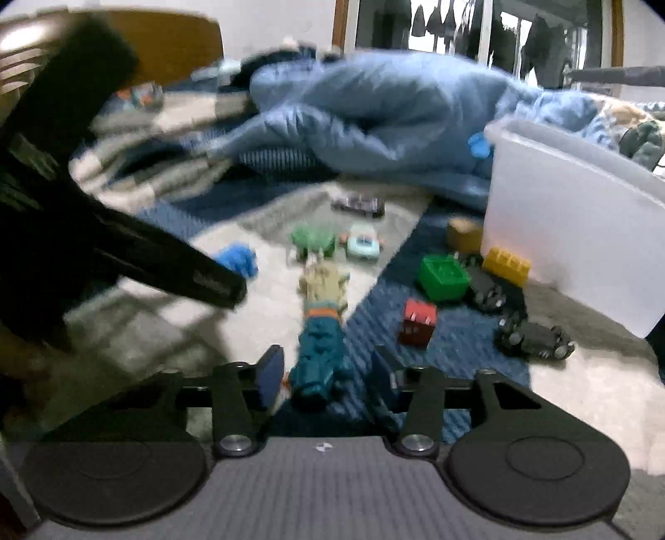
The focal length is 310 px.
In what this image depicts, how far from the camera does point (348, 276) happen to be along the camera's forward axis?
0.756ft

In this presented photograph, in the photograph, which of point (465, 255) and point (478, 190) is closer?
point (465, 255)

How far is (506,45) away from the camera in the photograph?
5.619ft

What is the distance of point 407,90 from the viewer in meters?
0.336

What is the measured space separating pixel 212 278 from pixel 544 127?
41.7 cm

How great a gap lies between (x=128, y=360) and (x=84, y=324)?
0.189 ft

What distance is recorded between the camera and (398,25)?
6.171 feet

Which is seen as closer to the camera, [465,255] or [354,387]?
[354,387]

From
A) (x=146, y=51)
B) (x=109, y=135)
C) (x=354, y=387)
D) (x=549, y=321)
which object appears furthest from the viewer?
(x=146, y=51)

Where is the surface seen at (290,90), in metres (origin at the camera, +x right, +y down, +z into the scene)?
(-0.072, -0.360, 0.513)

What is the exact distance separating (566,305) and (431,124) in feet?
0.847

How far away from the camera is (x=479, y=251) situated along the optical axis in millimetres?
305

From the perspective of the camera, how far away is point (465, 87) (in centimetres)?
31.1

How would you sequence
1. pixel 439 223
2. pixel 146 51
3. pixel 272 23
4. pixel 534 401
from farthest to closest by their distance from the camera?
pixel 272 23
pixel 146 51
pixel 439 223
pixel 534 401

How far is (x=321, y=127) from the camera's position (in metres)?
0.407

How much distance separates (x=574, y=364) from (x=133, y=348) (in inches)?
11.99

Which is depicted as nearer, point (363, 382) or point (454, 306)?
point (363, 382)

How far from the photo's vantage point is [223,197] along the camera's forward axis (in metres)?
0.376

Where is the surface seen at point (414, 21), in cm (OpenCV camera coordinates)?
(71.4, -213.2, 184.3)

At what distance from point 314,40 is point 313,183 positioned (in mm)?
2199

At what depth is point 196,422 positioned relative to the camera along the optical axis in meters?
0.126

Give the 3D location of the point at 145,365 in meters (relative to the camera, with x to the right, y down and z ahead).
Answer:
(-0.103, 0.049, 0.150)

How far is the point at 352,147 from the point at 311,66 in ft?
1.059
